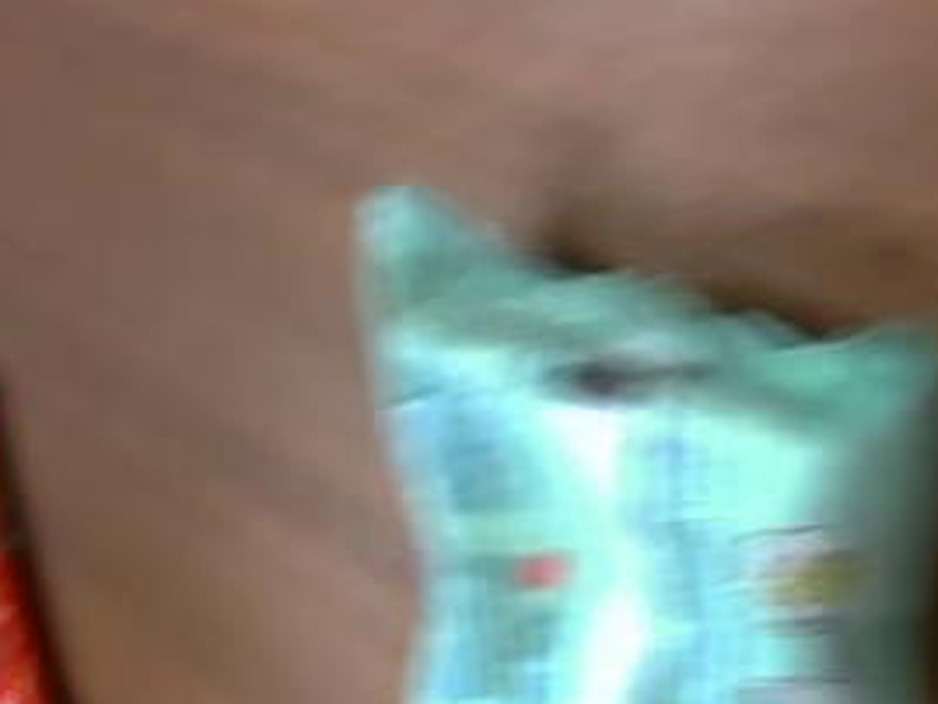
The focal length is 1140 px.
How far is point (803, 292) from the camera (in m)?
0.15
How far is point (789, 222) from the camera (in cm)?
14.5
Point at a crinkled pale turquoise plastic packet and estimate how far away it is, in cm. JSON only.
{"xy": [673, 460], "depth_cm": 12.6}
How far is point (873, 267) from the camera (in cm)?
14.0
